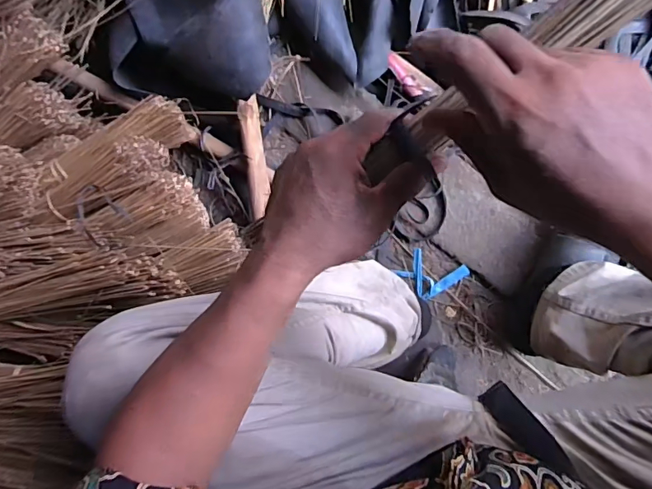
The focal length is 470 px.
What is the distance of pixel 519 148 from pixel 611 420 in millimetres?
321

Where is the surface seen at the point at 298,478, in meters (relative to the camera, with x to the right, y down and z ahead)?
(-0.025, 0.216, 0.432)

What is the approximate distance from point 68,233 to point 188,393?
1.167 ft

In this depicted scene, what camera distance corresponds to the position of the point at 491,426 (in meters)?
0.46

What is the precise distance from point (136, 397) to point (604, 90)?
1.142 ft

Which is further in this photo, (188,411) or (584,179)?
(188,411)

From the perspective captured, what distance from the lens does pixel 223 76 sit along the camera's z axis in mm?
617

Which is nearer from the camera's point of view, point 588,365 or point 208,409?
point 208,409

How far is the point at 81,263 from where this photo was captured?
0.51 m

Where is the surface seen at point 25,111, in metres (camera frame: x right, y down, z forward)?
(-0.396, -0.175, 0.618)

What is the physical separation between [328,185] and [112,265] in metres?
0.32

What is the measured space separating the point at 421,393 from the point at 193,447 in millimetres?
256

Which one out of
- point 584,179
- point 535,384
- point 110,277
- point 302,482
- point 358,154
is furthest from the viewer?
point 535,384

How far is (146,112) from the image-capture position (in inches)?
24.92

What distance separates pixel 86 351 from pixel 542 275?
579mm

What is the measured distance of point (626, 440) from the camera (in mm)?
410

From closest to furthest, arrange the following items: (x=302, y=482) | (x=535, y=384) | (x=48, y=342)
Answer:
(x=302, y=482)
(x=48, y=342)
(x=535, y=384)

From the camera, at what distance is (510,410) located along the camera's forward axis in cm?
46.7

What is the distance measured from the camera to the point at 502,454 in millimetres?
364

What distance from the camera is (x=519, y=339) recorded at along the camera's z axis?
0.68 metres

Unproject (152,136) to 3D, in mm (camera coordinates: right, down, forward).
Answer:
(-236, -147, 638)

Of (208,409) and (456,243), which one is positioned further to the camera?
(456,243)

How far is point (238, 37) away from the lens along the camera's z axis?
59.3cm
